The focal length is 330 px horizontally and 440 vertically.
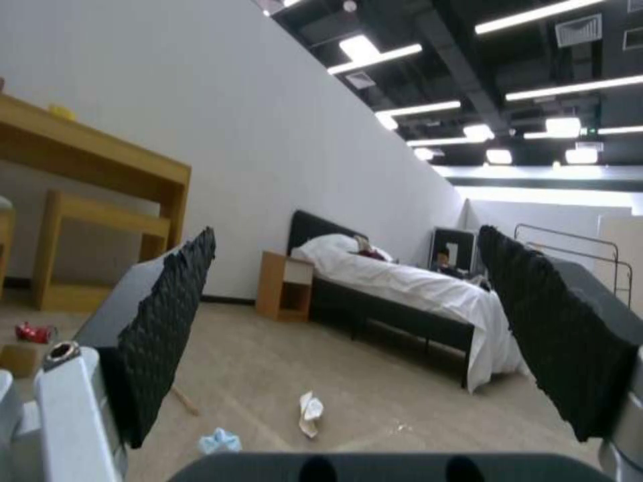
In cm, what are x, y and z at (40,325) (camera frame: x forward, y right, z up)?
(148.9, -130.1, -30.0)

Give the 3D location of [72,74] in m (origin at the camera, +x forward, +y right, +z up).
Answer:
(2.065, -1.600, 0.788)

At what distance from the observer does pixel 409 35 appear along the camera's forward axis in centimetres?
543.9

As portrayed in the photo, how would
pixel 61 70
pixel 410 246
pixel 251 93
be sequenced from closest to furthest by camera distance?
pixel 61 70 < pixel 251 93 < pixel 410 246

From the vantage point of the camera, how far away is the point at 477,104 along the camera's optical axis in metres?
6.245

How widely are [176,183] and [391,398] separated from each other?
169.9 cm

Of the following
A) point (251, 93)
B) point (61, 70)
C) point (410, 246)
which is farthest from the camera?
point (410, 246)

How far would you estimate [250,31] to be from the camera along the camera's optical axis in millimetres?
2958

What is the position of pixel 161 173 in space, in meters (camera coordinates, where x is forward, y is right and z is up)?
(2.083, -1.037, 0.316)

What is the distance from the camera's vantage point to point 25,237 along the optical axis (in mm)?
1950

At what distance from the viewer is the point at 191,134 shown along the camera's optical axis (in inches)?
103.92

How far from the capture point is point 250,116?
301.5cm

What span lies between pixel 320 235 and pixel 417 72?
4066 mm

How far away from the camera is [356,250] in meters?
3.418

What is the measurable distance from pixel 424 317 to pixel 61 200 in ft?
7.666

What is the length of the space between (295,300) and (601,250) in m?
4.701

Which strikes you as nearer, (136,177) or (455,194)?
(136,177)

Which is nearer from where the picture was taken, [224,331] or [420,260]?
[224,331]

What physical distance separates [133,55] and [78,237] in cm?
102.9

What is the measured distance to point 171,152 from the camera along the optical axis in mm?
2533

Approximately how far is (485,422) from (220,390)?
1.326m

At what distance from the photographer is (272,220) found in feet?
10.792

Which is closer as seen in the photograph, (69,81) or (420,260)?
(69,81)
